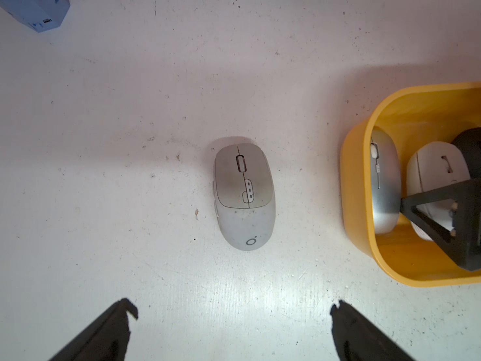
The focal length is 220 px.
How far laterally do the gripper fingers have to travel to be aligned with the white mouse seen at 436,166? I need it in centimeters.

Right by 21.1 centimeters.

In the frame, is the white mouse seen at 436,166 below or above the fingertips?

Above.

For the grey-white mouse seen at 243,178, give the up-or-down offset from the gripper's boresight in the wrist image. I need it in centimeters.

Up by 0.1 centimeters.

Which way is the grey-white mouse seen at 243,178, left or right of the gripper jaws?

Right.

